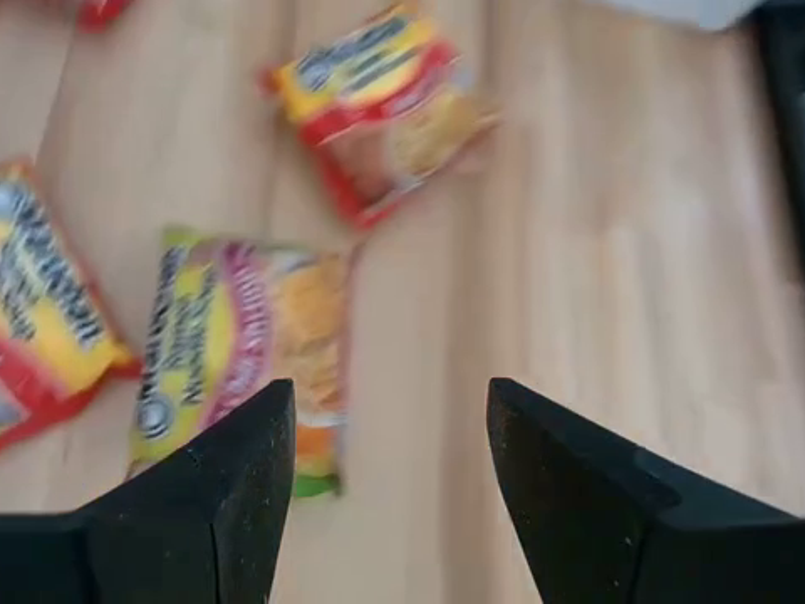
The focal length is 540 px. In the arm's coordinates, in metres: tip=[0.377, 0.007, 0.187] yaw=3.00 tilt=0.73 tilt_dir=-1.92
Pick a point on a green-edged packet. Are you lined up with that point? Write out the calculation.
Green-edged packet: at (242, 354)
Going straight down, the gripper lands at: (307, 458)
Error right in the image ≈ -0.033 m
Error up in the image ≈ 0.048 m
Image right, in the arm's axes = (cos(yaw), sin(yaw)) = (cos(3.00), sin(3.00)) = (-0.990, 0.141)
Image up, in the arm's axes = (-sin(yaw), cos(yaw)) = (-0.141, -0.990)
Move = error right × image right + error up × image up = -0.033 × (-0.990, 0.141) + 0.048 × (-0.141, -0.990) = (0.026, -0.052) m
Goal = tip + move = (0.377, 0.007) + (0.026, -0.052) = (0.403, -0.045) m
Distance to move = √(0.026² + (-0.052)²) = 0.058 m
Lined up (within 0.02 m)? 0.058 ≥ 0.02, so no
